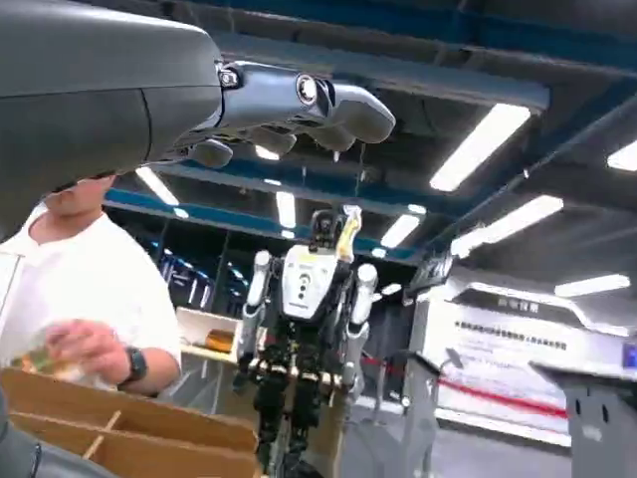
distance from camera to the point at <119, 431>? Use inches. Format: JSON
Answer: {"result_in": 10.2}
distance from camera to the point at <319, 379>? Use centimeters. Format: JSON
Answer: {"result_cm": 201.4}
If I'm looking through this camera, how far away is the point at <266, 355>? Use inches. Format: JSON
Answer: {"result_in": 83.2}
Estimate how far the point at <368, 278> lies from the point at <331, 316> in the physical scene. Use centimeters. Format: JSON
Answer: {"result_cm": 24.5}
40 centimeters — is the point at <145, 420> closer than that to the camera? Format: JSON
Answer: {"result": true}
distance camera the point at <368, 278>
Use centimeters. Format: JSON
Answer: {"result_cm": 199.1}
